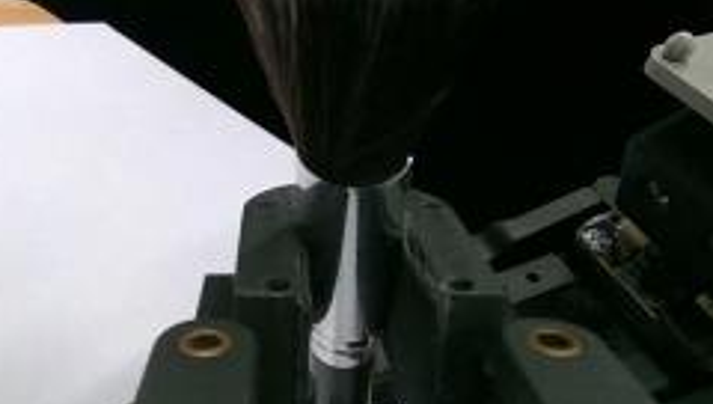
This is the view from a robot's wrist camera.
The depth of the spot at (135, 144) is 43 centimetres.
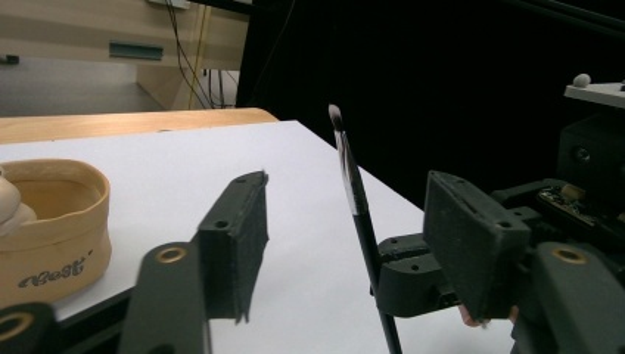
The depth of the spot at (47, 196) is 23 centimetres.
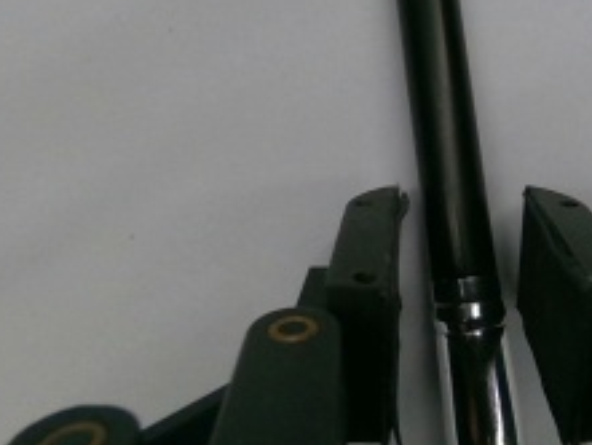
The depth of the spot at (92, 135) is 12 centimetres.
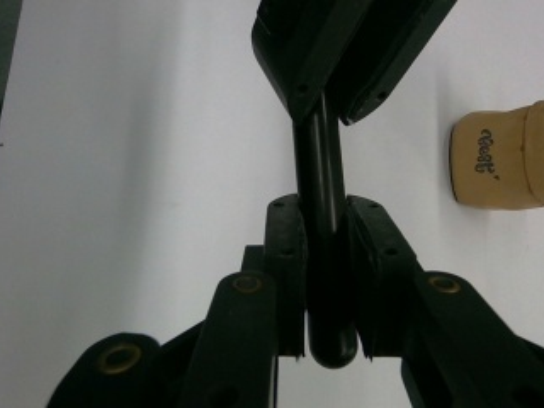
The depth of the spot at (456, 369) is 5 centimetres.
